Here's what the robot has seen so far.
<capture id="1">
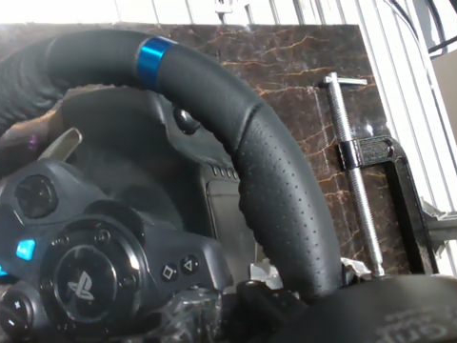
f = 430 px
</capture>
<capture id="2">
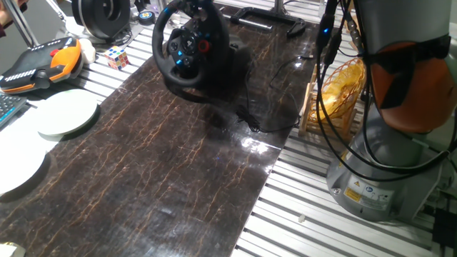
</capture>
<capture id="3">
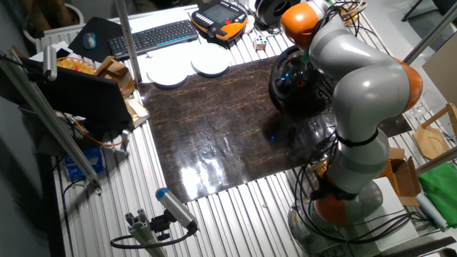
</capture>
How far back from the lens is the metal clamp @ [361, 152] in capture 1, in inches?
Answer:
23 inches
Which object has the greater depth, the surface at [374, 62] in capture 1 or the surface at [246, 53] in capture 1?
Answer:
the surface at [374, 62] in capture 1
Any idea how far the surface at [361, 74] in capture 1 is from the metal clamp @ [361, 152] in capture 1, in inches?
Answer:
5 inches
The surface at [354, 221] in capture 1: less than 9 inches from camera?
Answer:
no
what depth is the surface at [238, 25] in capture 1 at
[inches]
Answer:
21 inches
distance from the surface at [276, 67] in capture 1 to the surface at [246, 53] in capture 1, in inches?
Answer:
2 inches
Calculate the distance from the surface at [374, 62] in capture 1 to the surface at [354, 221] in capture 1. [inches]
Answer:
10 inches
